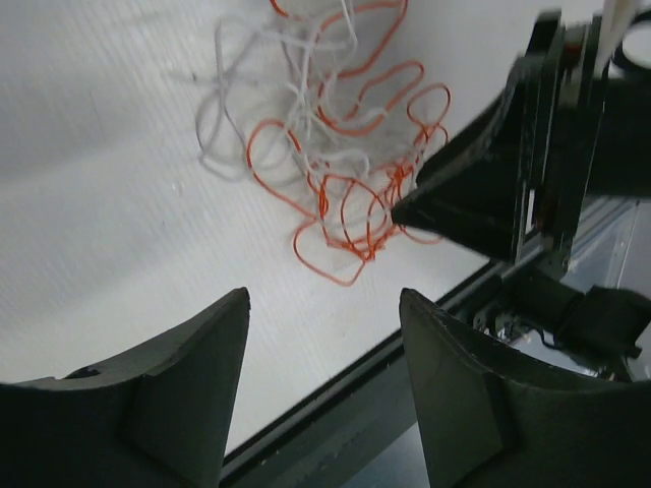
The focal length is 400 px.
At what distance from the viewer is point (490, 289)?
1.533 ft

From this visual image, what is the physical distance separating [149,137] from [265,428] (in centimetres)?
26.1

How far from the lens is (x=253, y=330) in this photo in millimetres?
295

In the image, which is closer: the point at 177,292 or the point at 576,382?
the point at 576,382

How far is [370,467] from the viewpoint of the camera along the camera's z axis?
477mm

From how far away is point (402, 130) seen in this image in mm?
300

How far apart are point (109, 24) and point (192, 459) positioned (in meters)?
0.19

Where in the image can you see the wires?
(342, 198)

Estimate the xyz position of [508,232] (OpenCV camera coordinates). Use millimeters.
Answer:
(95, -10, 210)

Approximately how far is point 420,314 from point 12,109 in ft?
0.62

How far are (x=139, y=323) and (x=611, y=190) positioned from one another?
0.863ft

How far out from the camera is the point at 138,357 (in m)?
0.08

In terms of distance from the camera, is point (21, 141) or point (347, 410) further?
point (347, 410)

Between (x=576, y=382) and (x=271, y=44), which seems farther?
(x=271, y=44)

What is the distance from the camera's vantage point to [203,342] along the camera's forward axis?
95 mm

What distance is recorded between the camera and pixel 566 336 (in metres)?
0.43

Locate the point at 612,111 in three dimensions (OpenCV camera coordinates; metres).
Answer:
(0.121, -0.059, 0.168)

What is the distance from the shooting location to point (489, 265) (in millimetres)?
456
